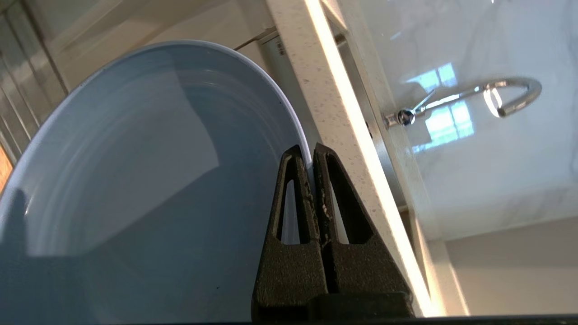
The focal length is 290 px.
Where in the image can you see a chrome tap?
(497, 97)

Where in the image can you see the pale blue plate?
(149, 171)

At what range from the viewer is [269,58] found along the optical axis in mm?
334
